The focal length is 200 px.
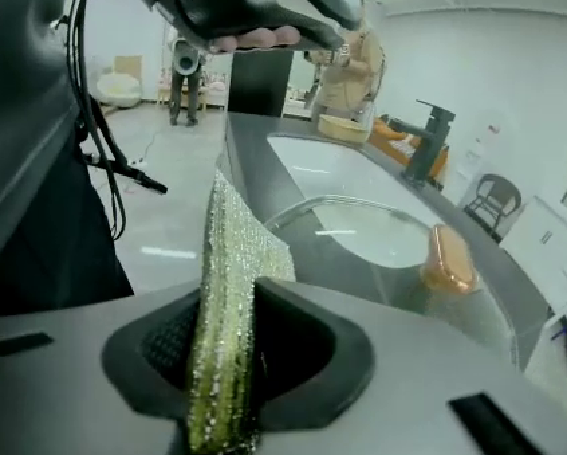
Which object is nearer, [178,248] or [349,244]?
[349,244]

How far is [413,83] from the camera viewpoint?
2759 mm

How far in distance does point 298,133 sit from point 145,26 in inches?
171.41

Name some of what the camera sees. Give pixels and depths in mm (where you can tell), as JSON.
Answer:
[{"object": "knob", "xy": [448, 261]}, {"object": "sponge", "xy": [221, 338], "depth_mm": 69}, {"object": "lid", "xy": [375, 239], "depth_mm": 256}]

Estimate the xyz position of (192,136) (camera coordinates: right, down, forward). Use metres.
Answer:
(-1.105, -1.100, 2.121)

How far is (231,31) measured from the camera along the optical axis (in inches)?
3.61

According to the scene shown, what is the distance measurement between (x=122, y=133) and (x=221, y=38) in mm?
2730

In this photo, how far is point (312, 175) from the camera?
1.879ft

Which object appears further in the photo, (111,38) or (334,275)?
(111,38)

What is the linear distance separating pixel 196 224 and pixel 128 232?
1.400ft

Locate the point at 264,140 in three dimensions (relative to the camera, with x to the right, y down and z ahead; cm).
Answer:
(-4.0, -20.2, 44.0)

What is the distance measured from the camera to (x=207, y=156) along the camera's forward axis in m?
1.841

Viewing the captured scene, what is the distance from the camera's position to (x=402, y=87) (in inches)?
116.96

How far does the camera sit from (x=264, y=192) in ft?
0.901

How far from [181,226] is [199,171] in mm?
692

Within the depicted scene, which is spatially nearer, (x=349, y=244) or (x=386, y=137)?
(x=349, y=244)

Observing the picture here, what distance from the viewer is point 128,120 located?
211.1cm

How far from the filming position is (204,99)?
2895 mm
